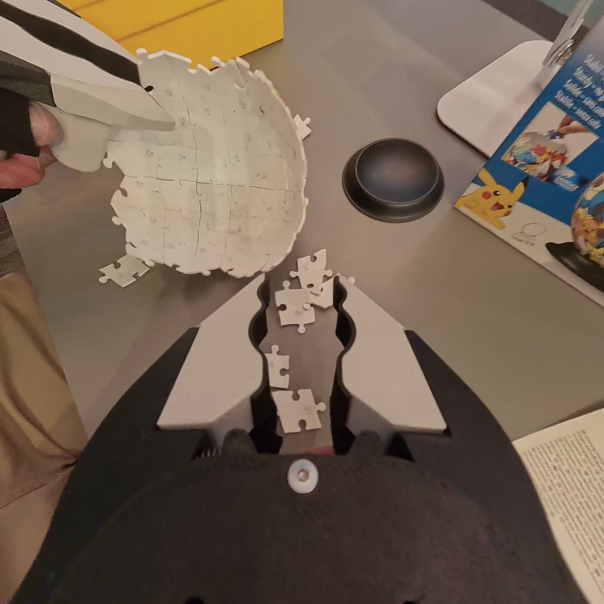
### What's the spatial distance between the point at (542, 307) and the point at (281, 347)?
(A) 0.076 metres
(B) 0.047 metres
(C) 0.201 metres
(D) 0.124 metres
(C)

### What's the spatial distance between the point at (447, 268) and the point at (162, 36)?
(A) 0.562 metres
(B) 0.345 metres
(B)

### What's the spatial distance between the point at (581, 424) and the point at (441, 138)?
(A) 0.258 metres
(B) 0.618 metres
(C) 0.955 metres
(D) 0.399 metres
(A)

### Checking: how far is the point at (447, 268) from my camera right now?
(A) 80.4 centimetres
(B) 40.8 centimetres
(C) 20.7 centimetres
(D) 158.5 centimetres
(C)

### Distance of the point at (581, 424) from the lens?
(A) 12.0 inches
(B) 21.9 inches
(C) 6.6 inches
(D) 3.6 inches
(C)

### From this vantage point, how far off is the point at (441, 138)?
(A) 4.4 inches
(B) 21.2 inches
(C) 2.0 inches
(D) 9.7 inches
(D)

